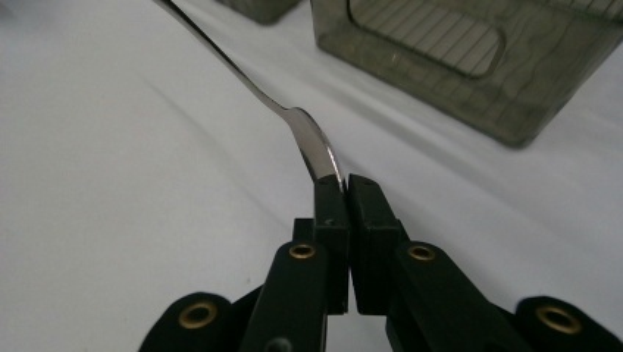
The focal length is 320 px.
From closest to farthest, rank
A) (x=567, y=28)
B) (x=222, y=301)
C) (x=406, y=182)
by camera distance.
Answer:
(x=222, y=301), (x=567, y=28), (x=406, y=182)

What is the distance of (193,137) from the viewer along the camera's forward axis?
0.641 feet

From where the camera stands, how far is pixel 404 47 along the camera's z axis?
17.0 cm

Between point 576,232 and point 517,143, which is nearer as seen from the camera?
point 576,232

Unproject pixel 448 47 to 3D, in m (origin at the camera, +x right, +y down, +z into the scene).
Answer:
(0.066, -0.061, 0.152)

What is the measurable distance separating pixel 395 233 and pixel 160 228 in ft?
0.45

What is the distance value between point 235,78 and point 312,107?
0.06 m

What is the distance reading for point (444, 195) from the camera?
0.16 meters

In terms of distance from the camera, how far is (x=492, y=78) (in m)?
0.15

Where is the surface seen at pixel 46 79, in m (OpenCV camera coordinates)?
(-0.200, -0.073, 0.239)

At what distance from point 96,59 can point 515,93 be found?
0.929 feet

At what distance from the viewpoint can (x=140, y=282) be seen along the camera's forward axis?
0.507ft

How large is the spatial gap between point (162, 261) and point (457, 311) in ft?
0.48

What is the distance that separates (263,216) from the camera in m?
0.16

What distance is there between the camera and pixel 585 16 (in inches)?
4.34

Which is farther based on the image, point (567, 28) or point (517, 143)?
point (517, 143)

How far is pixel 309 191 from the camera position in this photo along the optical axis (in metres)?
0.17
